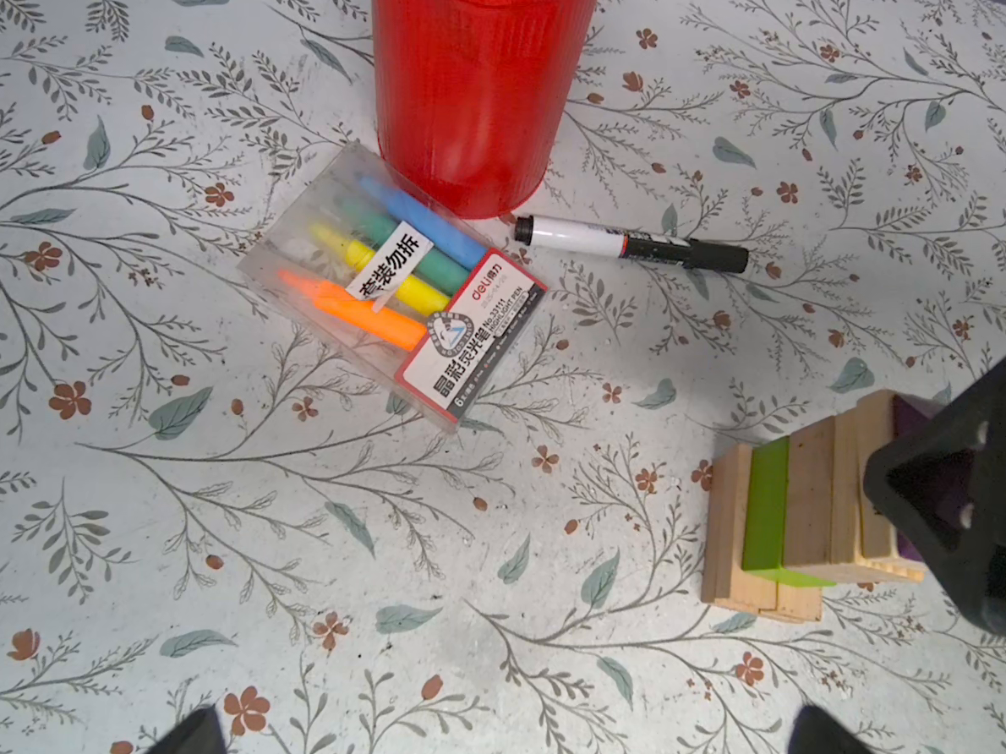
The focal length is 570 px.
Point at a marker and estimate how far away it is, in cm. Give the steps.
Pixel: (564, 234)
Opposite edges: (514, 228), (748, 260)
Size in pixels = √((748 − 514)² + (260 − 228)²) = 236 px
Actual size ≈ 14.7 cm
Depth = focal length × actual size / size in pixels = 570 × 14.7 / 236 = 35.5 cm
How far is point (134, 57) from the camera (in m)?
0.336
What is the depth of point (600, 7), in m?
0.408
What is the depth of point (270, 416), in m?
0.293
